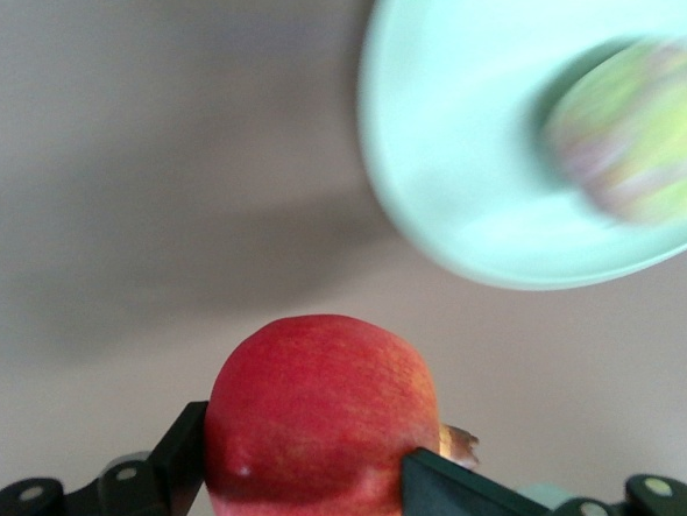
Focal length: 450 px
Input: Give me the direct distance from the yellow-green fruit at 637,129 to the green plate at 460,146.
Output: 0.076 metres
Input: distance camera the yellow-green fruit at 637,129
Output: 0.180 metres
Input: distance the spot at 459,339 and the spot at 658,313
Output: 0.143 metres
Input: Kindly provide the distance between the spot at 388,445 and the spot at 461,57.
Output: 0.166 metres
